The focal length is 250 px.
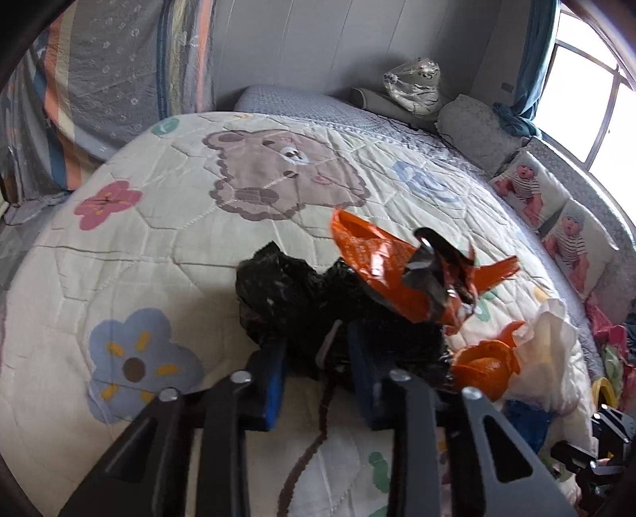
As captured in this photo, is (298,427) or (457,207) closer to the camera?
(298,427)

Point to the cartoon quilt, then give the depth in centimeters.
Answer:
[158, 247], 15.4 centimeters

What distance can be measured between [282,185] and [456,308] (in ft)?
0.659

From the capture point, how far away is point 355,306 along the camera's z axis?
0.119 meters

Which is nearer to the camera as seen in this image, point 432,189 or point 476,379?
point 476,379

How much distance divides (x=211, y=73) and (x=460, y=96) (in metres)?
1.905

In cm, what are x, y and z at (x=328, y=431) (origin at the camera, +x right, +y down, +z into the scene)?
(0.5, 8.2, 10.6)

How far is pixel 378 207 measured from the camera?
0.254 m

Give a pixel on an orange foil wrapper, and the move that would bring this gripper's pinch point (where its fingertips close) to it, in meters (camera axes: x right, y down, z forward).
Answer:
[381, 267], offset (0.027, -0.036, -0.027)

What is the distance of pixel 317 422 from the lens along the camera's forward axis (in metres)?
0.108

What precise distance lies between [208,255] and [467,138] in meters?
1.933

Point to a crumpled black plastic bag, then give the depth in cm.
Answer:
(302, 302), 11.7 cm

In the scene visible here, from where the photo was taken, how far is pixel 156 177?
20.8 centimetres

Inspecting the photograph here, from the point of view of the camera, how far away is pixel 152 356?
0.107 meters

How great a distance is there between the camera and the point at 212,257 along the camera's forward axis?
0.529ft

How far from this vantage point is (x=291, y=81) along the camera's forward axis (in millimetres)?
1392

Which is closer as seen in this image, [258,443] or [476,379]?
[258,443]

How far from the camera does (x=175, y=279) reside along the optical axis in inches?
5.61

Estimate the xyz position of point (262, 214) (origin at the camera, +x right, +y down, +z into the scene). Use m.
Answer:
(-0.048, -0.048, 0.202)

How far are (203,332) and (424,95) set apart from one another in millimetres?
2056
